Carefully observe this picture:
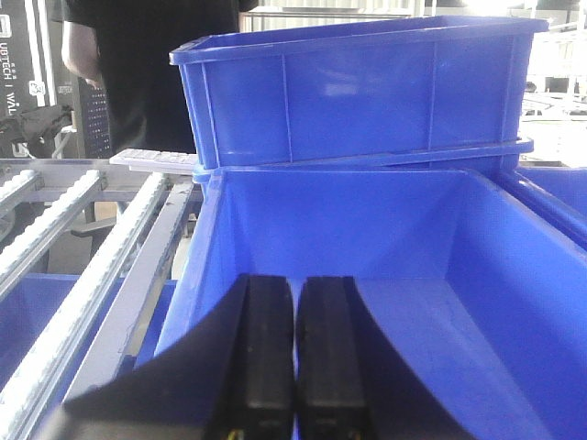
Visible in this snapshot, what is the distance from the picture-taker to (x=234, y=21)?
1123 millimetres

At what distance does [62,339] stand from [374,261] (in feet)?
1.329

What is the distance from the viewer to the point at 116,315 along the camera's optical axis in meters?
0.522

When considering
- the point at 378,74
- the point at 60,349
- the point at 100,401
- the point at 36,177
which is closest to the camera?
the point at 100,401

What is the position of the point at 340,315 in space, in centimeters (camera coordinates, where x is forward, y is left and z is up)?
(9.7, -1.3, -2.5)

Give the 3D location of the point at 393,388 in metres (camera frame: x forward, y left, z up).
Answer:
(0.075, -0.019, -0.031)

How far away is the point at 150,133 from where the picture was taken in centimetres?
111.6

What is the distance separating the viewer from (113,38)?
1067 mm

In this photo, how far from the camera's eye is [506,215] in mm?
493

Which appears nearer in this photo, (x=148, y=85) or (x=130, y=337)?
(x=130, y=337)

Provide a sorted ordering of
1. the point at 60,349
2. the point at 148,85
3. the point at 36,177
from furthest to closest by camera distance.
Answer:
the point at 148,85 → the point at 36,177 → the point at 60,349

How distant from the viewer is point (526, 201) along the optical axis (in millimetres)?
533

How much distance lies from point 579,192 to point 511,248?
0.211 meters

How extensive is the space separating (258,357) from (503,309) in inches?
19.41

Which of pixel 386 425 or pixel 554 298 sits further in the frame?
pixel 554 298

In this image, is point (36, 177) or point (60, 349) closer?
point (60, 349)

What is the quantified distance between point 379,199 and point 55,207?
601 mm

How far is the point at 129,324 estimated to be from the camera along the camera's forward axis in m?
0.508

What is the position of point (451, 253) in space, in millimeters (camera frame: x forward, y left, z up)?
(628, -234, -73)

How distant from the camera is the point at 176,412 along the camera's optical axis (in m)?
0.061

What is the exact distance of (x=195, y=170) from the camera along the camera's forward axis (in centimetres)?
61.1

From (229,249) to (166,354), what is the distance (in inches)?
19.41

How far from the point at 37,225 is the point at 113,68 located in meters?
0.472
